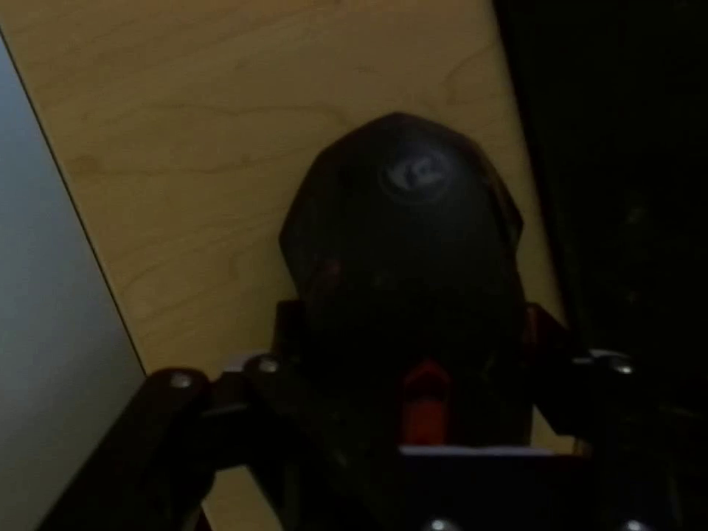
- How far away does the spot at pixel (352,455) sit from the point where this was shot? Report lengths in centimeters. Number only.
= 8.7
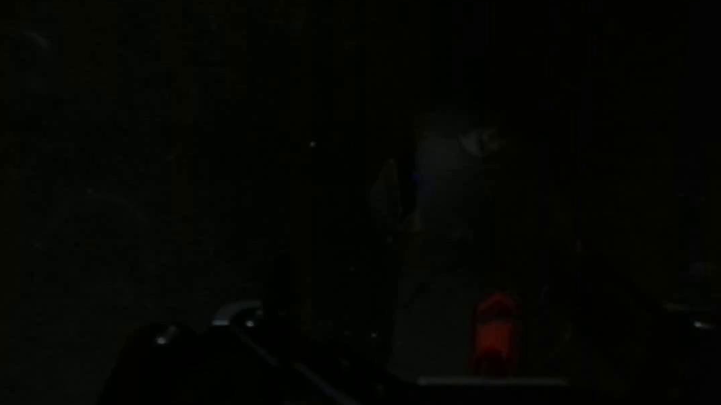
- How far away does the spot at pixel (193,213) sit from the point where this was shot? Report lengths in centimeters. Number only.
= 18.3
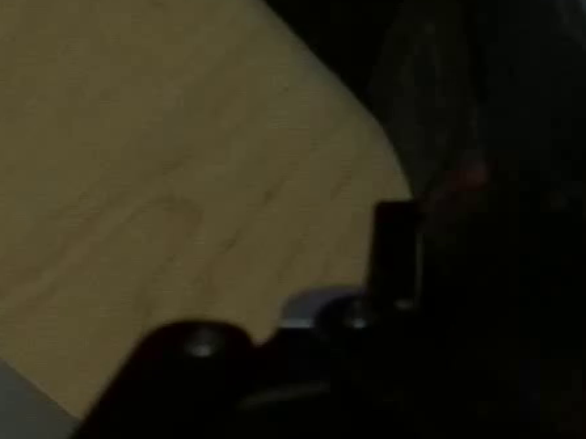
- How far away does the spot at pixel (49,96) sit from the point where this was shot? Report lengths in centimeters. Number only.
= 25.6
